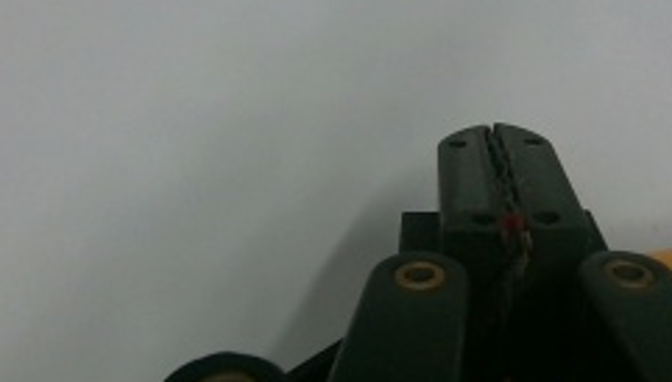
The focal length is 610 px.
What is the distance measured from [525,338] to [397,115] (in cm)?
7.5

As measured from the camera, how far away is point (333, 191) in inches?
5.36

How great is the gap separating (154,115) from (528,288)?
0.107 metres

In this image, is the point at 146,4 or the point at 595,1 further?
the point at 146,4

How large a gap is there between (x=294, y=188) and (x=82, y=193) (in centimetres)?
4.8

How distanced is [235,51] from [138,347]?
2.80 inches

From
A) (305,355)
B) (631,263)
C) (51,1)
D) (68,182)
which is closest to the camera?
(631,263)

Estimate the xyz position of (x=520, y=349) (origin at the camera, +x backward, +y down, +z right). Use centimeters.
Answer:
(-7.6, 2.0, 2.4)

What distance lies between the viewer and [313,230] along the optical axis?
13.4 centimetres

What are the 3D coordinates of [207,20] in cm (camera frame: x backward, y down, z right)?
(-15.9, -4.3, -3.2)

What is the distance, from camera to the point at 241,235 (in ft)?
0.447

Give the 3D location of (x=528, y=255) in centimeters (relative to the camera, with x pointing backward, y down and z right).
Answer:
(-7.2, 0.8, 2.4)

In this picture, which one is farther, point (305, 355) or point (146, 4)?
point (146, 4)

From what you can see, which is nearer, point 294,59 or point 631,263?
point 631,263

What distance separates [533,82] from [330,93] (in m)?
0.048

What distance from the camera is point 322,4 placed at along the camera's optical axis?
15.5cm

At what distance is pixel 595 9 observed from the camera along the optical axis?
14.1 cm

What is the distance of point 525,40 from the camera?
141 mm

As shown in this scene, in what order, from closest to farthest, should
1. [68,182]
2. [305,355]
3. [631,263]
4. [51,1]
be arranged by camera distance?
[631,263], [305,355], [68,182], [51,1]

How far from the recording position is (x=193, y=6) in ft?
0.529

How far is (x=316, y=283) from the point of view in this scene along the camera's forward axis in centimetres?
12.9

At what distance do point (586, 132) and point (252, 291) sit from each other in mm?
81

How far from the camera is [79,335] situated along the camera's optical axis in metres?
0.135
